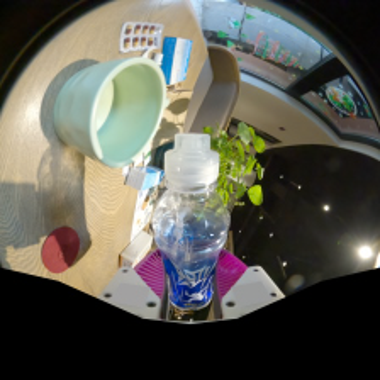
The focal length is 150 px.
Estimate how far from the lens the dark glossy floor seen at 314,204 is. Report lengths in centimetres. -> 230.1 cm from the camera.
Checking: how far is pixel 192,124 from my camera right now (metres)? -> It's about 1.244 m away.
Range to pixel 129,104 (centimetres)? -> 14.2 cm, roughly.
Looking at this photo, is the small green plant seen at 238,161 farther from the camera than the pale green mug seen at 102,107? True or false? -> true
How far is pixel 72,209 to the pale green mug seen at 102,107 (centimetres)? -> My estimate is 14.0 cm.
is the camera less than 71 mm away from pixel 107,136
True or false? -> false
